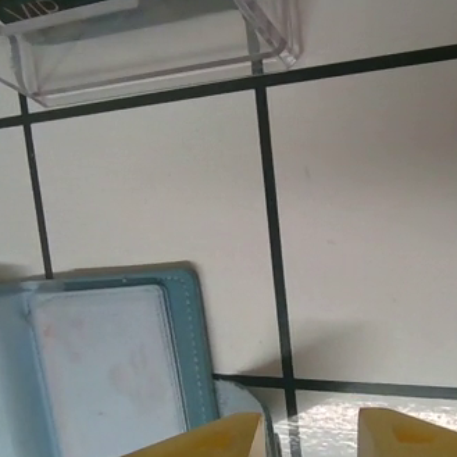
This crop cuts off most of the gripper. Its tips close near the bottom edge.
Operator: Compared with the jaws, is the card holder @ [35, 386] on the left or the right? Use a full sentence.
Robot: Relative to the gripper, the card holder @ [35, 386] is on the left.
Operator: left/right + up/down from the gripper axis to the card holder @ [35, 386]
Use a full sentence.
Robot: The alignment correction needed for the card holder @ [35, 386] in the gripper frame is 0.109 m left and 0.080 m down.
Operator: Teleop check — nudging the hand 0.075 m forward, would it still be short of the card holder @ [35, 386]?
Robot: yes
